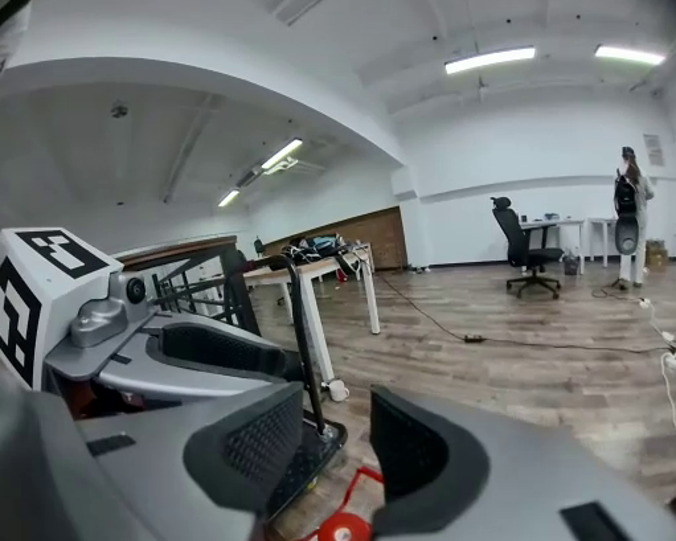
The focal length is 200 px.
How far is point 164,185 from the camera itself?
13.505ft

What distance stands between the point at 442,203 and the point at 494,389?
3701mm

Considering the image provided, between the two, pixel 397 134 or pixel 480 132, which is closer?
pixel 480 132

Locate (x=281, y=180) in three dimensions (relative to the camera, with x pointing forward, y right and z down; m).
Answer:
(5.715, -1.713, -2.772)

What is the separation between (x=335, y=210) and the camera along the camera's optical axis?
198.53 inches

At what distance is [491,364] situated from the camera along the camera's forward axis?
970 mm

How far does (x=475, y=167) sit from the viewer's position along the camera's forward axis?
10.018 feet

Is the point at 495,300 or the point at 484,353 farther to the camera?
the point at 495,300

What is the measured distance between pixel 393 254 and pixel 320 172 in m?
2.840

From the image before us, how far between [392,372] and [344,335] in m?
0.732

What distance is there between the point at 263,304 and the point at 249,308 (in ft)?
9.733

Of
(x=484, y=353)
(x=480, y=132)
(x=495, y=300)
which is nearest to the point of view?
(x=484, y=353)

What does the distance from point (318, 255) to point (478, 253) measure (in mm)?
3654

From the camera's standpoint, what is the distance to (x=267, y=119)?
10.304ft

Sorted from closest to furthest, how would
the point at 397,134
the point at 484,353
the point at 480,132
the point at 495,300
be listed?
the point at 484,353, the point at 495,300, the point at 480,132, the point at 397,134

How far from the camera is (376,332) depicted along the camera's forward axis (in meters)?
1.708

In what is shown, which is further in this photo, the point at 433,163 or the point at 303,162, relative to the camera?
the point at 303,162

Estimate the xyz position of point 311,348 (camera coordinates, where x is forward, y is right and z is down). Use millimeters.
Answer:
(1700, -238, 706)

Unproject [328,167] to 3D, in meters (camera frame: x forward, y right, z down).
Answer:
(4.820, -0.223, -2.646)

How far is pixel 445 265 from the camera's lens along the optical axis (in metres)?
3.912

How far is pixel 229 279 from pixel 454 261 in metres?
4.123

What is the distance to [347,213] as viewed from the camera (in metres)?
4.883

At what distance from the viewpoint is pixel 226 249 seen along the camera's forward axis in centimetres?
103.4
